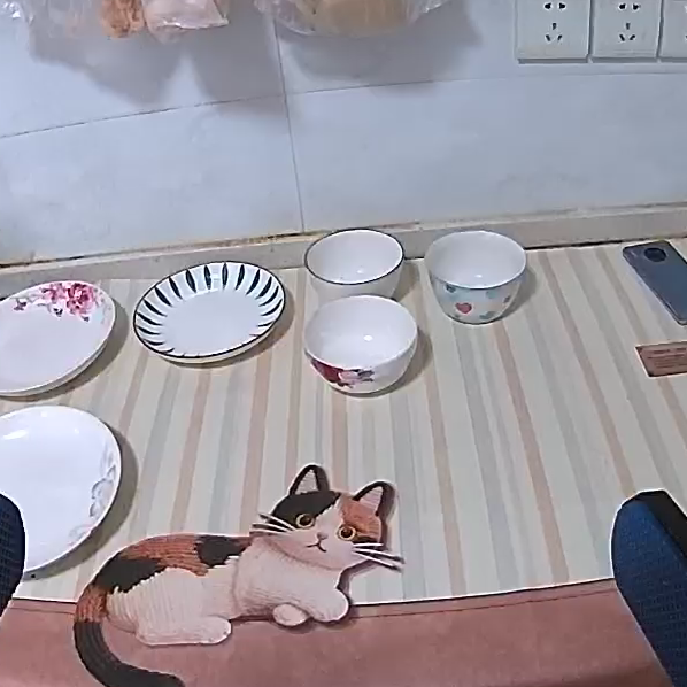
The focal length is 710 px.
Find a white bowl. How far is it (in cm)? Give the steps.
Position in the image: (357, 344)
Edge pixels: (305, 345), (415, 345)
Size in the image = 415 - 305 = 110 px
Physical size ~ 10.8 cm
Distance from the camera = focal length * physical size / size in the image = 710 * 10.8 / 110 = 69.7 cm
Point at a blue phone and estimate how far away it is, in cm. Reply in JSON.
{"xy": [664, 271], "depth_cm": 77.0}
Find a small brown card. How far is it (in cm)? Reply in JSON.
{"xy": [664, 360], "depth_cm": 66.3}
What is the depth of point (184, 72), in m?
0.716
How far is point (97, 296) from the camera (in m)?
0.817
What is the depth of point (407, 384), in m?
0.685
